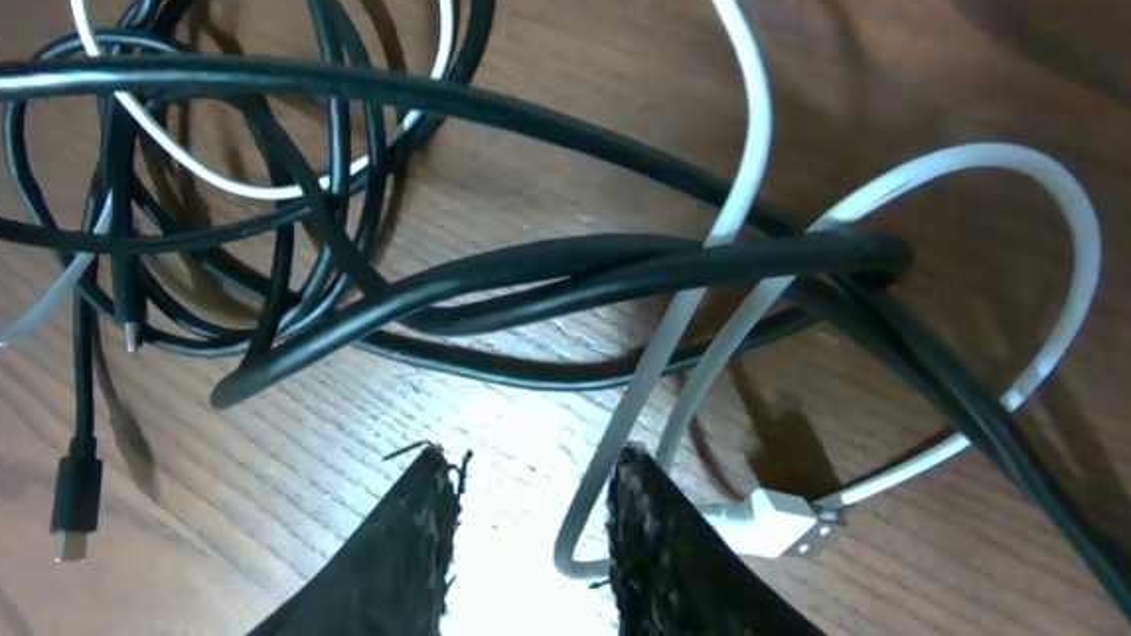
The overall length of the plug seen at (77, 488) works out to 3.5 centimetres.
